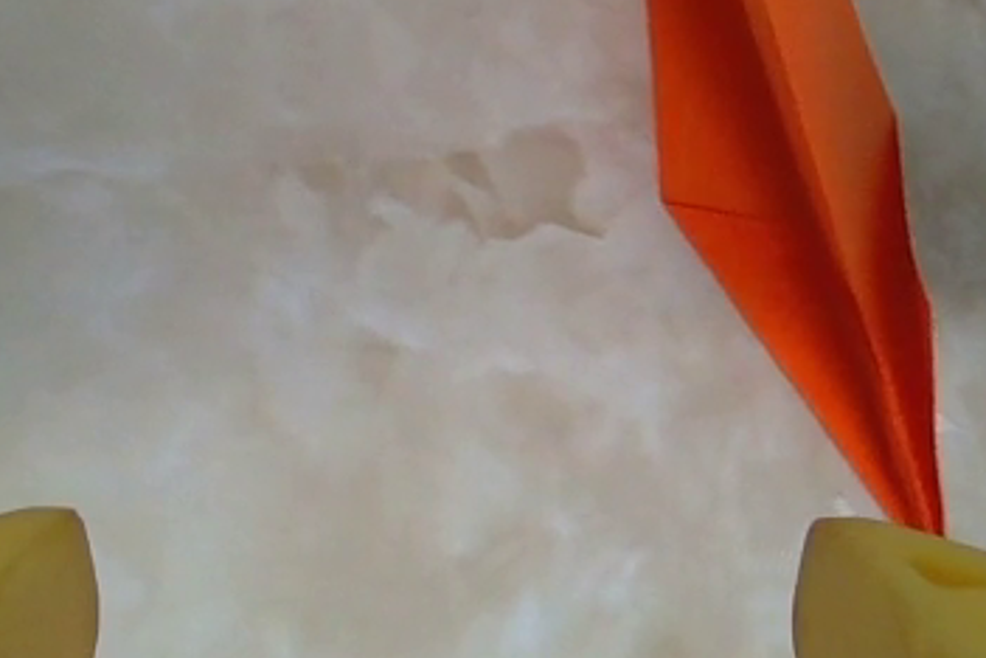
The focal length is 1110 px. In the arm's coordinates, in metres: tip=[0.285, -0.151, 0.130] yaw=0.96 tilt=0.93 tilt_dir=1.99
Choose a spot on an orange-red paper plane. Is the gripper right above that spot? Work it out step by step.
Orange-red paper plane: at (776, 127)
Where the gripper would land: (52, 540)
Error right in the picture ≈ 0.173 m
Error up in the picture ≈ 0.103 m
Picture right, in the arm's axes = (cos(yaw), sin(yaw)) = (cos(0.96), sin(0.96)) = (0.574, 0.819)
Picture up, in the arm's axes = (-sin(yaw), cos(yaw)) = (-0.819, 0.574)
Move = error right * picture right + error up * picture up = 0.173 * (0.574, 0.819) + 0.103 * (-0.819, 0.574) = (0.015, 0.201) m
New position = tip + move = (0.285, -0.151) + (0.015, 0.201) = (0.300, 0.050) m
Distance to move = sqrt(0.015^2 + 0.201^2) = 0.202 m
Lined up (within 0.02 m)? 0.202 >= 0.02, so no
